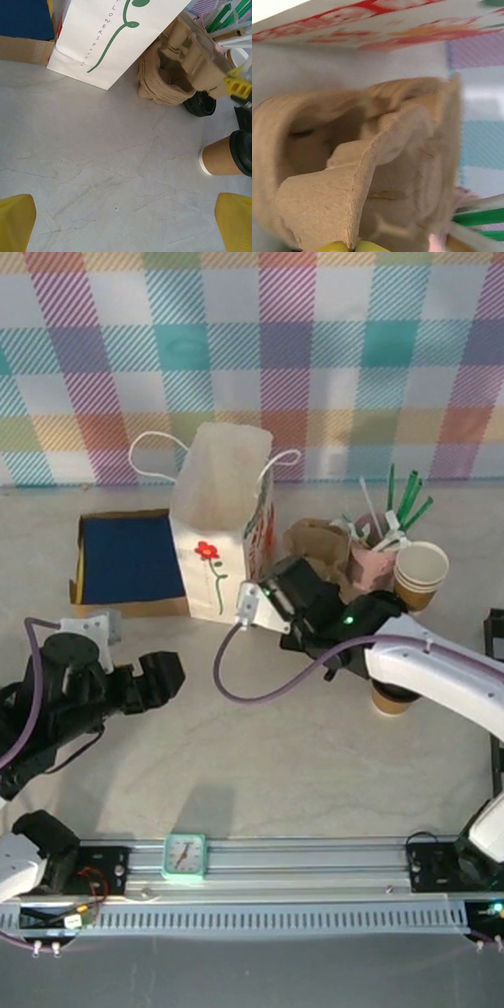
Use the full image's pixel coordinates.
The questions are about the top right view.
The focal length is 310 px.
Prompt: Need depth of the spot at pixel <499, 104> from the camera.
Response: 506 millimetres.

Prompt: Distance from camera: which is greater, the spot at pixel <303, 81> or the spot at pixel <348, 52>?
Response: The spot at pixel <348, 52>.

Prompt: Which is farther away in this picture, the spot at pixel <465, 117> or the spot at pixel <268, 238>?
Response: The spot at pixel <465, 117>.

Prompt: Estimate the distance between the camera and the spot at pixel <405, 91>.
Response: 261 millimetres.

Prompt: The spot at pixel <322, 42> — depth?
Response: 273 millimetres.

